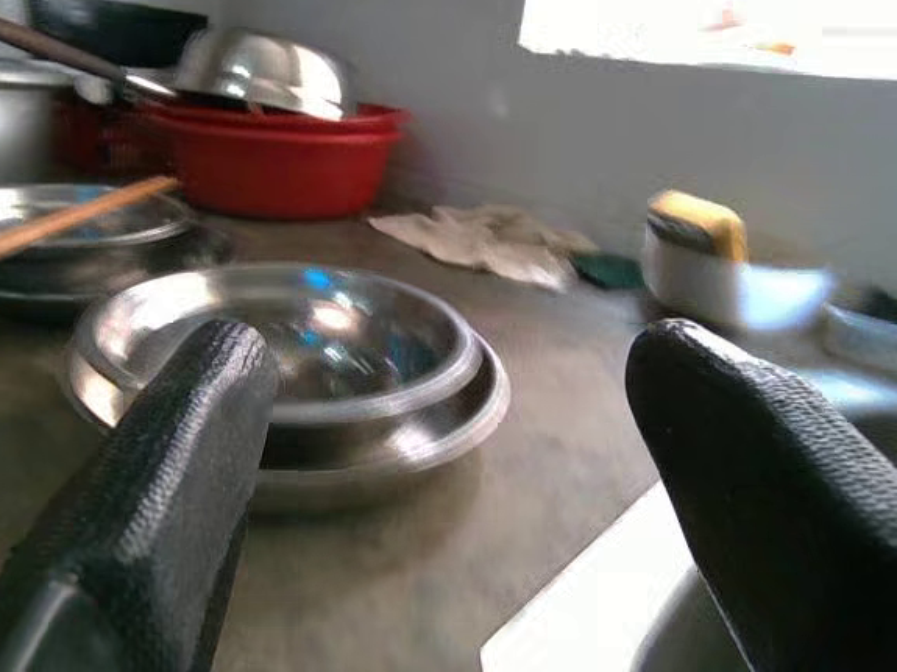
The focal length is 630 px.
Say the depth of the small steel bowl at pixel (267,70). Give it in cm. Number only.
64
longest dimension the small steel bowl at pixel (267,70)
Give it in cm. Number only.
18
